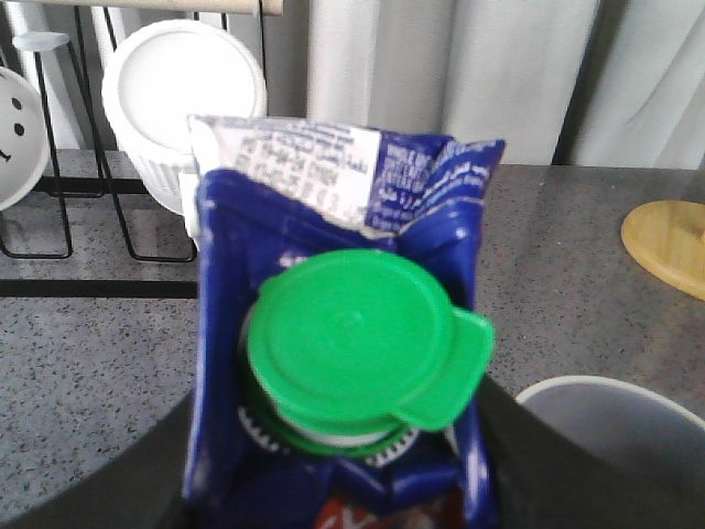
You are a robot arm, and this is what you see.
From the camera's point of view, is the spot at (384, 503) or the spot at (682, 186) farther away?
The spot at (682, 186).
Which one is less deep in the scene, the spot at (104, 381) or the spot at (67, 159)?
The spot at (104, 381).
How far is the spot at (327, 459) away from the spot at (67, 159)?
0.517 m.
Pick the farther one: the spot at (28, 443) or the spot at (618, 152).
The spot at (618, 152).
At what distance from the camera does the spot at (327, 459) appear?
0.077 m.
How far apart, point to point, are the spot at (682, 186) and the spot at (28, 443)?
0.551 m.
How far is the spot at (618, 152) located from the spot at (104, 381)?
0.476 m.
